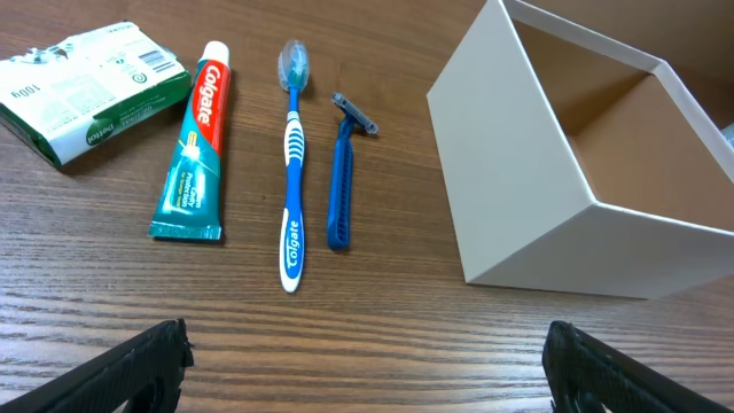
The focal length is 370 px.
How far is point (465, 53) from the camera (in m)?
0.289
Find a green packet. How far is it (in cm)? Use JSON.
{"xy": [83, 87], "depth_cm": 18.8}
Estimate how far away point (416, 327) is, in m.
0.218
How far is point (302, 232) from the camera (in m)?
0.213
